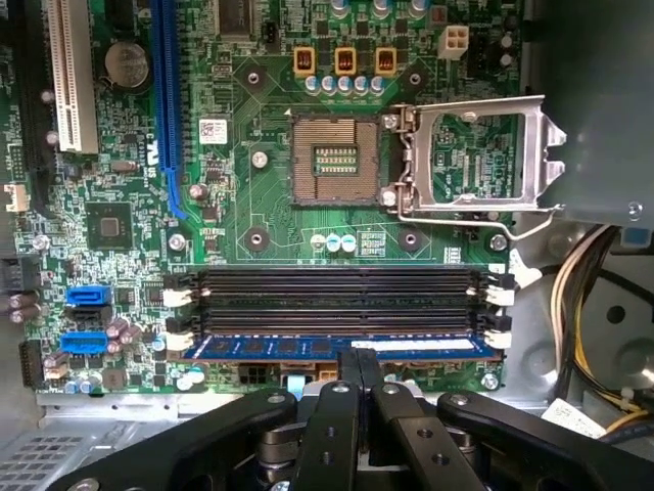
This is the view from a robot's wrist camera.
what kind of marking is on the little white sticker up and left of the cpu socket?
A square 2D barcode

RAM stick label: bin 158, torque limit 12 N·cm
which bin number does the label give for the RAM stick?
The label gives bin 158 for the RAM stick.

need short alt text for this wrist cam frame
Gripper over an open PC motherboard

What depth does the camera see the open processor socket near 332,158 at, in cm?
around 19.1cm

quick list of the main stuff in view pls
Motherboard, CPU socket, memory slots, RAM stick, coin cell, cables, black gripper

is the camera less than 20cm away from the spot at pixel 468,474
Yes or no?
yes

